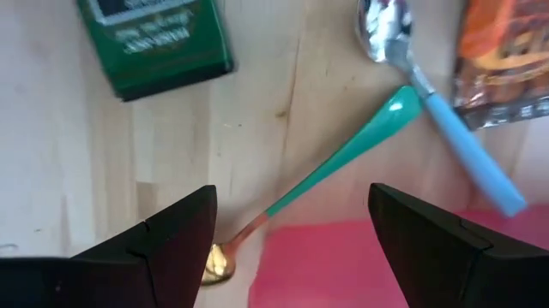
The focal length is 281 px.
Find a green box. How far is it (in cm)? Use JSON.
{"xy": [155, 38], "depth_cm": 12.0}
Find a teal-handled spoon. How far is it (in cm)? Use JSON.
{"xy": [344, 158], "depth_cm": 15.9}
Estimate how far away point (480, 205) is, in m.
0.177
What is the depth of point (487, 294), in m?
0.060
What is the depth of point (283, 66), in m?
0.152
